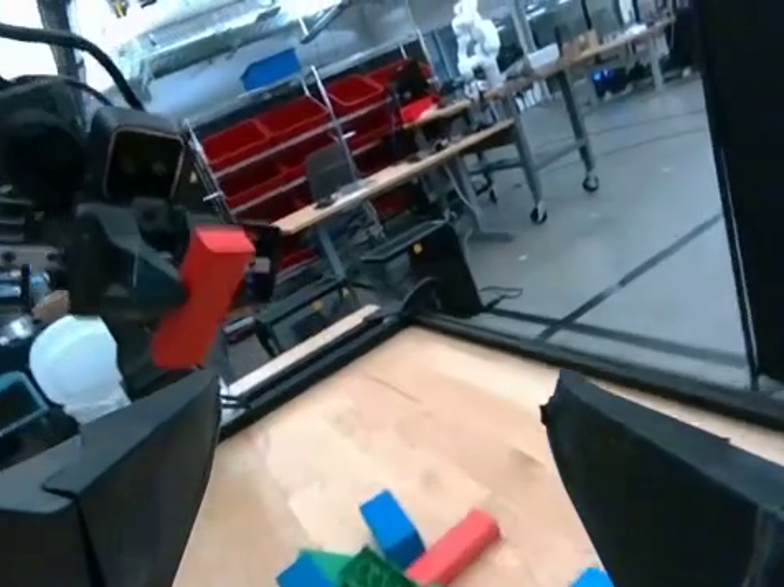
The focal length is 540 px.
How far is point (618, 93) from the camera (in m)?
6.163
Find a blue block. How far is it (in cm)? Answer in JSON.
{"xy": [395, 535], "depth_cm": 39.4}
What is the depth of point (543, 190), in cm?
456.4
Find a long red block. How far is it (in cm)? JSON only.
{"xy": [472, 535], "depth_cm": 38.6}
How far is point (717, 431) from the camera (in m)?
0.395
